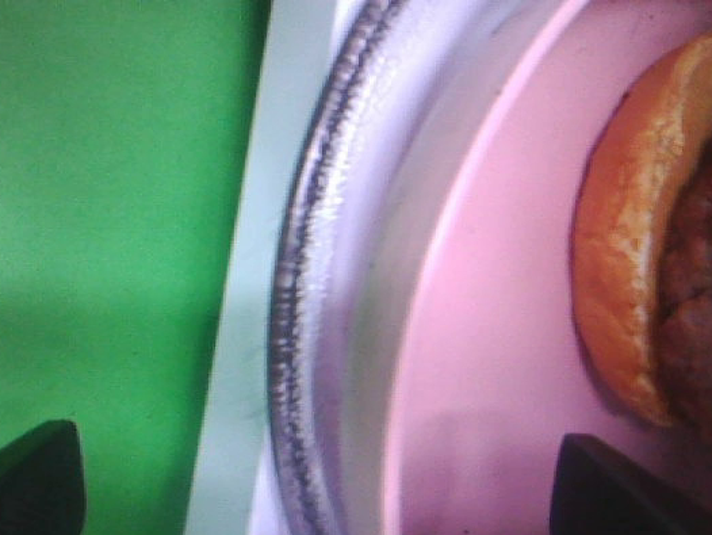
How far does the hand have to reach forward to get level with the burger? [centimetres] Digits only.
4.1
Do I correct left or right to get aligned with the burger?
right
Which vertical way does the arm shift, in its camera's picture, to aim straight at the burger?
up
